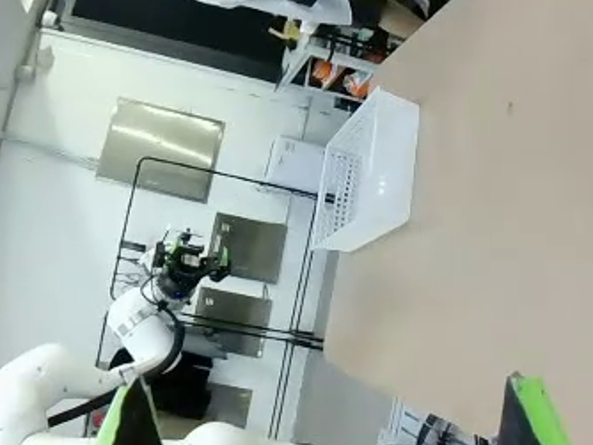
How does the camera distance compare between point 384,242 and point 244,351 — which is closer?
point 384,242

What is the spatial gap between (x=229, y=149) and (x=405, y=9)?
74.43 inches

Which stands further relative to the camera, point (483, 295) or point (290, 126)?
point (290, 126)

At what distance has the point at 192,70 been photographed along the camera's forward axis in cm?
409.6

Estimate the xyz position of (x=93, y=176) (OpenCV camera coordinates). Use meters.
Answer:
(-1.288, -0.285, 3.948)

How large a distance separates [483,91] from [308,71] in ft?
9.130

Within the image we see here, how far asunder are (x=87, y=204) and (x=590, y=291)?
149.00 inches

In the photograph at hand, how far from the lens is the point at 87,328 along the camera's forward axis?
3.907 meters

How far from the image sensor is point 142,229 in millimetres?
3996

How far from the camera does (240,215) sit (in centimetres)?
410.8

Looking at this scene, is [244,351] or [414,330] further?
[244,351]

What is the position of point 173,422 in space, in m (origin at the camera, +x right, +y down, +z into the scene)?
(-0.779, 1.260, 3.881)

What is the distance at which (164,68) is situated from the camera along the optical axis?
13.325ft

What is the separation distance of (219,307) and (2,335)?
1.427 m

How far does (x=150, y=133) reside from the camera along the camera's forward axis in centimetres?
402.3

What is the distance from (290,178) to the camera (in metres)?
4.109

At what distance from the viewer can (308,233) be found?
416.1 centimetres
